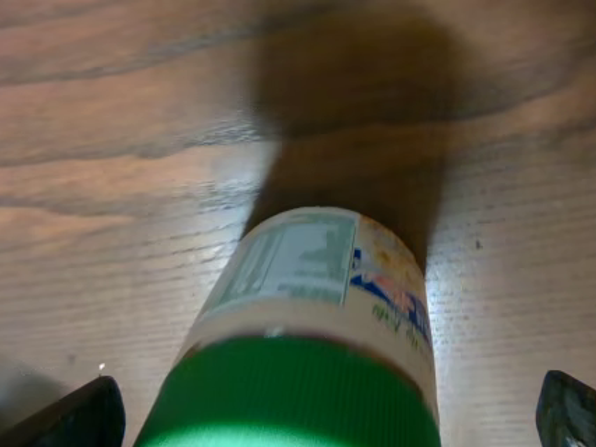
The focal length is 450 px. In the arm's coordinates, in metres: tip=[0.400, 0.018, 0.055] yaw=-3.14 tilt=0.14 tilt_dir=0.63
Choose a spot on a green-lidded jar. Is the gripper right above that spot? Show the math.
Green-lidded jar: at (293, 418)
Spot straight below the gripper: (345, 257)
Offset right in the picture: about -0.003 m
Offset up in the picture: about 0.015 m (measured parallel to the ground, though from here the point appears below the landing spot)
Picture right, in the arm's axes = (cos(yaw), sin(yaw)) = (cos(-3.14), sin(-3.14)) = (-1.000, -0.002)
Picture up, in the arm's axes = (-sin(yaw), cos(yaw)) = (0.002, -1.000)
Move = offset right * picture right + offset up * picture up = -0.003 * (-1.000, -0.002) + 0.015 * (0.002, -1.000) = (0.003, -0.015) m
Goal = tip + move = (0.400, 0.018) + (0.003, -0.015) = (0.403, 0.003) m
Distance to move = sqrt(0.003^2 + (-0.015)^2) = 0.015 m
Lined up (within 0.02 m)? 0.015 < 0.02, so yes
